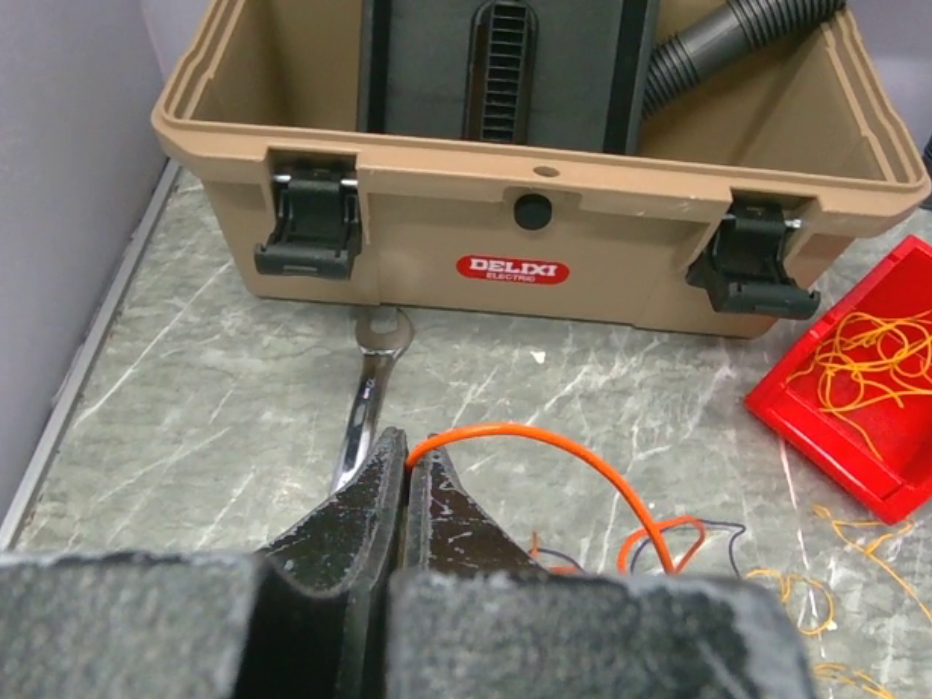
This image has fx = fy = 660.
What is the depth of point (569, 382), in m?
0.492
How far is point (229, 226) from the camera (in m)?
0.434
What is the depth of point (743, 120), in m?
0.560
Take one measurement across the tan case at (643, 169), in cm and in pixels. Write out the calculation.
True size ≈ 42.6 cm
Edges: (178, 160), (926, 176)
Apparent size = √((926 - 178)² + (176 - 160)²) = 748 px
